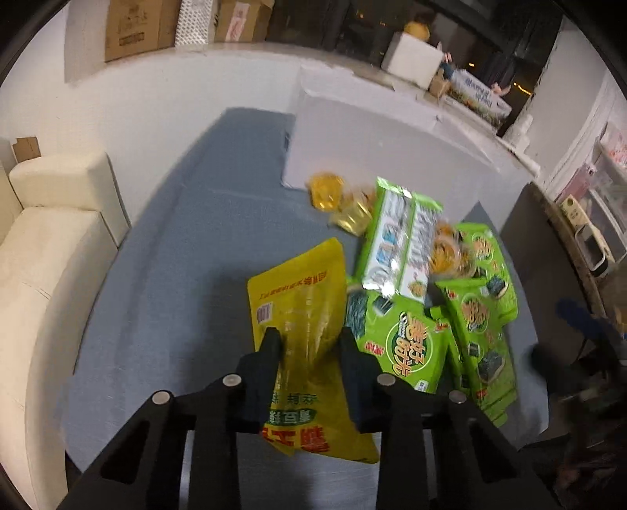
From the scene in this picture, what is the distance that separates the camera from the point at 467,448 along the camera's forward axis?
0.041m

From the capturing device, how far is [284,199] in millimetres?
240

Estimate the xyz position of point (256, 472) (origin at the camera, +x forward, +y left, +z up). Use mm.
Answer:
(107, 32, -124)

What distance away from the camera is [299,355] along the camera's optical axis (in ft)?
0.365

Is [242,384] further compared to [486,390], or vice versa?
[486,390]

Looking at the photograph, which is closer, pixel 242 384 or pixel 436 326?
pixel 242 384

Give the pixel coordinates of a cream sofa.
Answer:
(47, 243)

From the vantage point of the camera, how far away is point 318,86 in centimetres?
32.6

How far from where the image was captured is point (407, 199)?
0.217m

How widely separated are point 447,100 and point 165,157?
2.965 ft

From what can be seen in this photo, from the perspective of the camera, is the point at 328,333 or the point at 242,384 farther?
the point at 328,333

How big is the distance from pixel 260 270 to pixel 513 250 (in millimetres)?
1032

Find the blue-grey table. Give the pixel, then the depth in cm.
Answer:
(188,251), 17.9 cm

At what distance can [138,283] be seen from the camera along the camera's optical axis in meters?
0.152

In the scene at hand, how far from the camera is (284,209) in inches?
9.15

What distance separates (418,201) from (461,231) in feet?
0.310

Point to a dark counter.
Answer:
(580, 266)

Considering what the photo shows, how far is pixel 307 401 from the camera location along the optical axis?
10.3 centimetres

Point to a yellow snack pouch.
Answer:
(300,298)

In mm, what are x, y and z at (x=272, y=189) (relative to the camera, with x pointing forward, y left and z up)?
(246, 39, 87)

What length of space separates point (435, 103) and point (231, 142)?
43.7 centimetres
